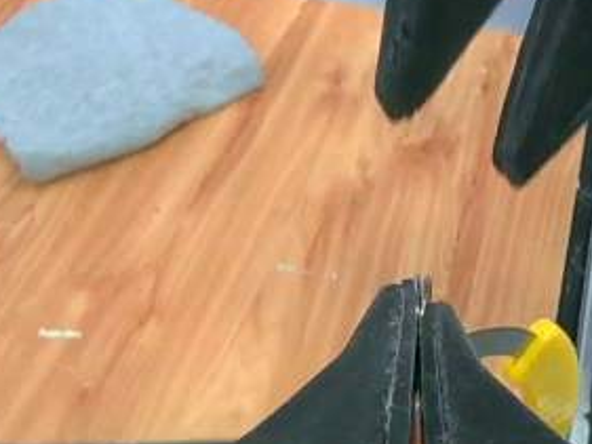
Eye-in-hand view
The depth of the spot at pixel (85,224) is 0.586 metres.
Of the spot at pixel (538,259) and the spot at pixel (165,91), the one in front from the camera's view is the spot at pixel (538,259).
The spot at pixel (55,276) sits 0.557 metres from the camera.
The spot at pixel (188,394) has a depth from the camera of 0.495 metres.
From where the picture was taken, the spot at pixel (317,182) is about 0.596 metres away.
Measured from the camera, the spot at pixel (102,283) is 0.552 metres away.
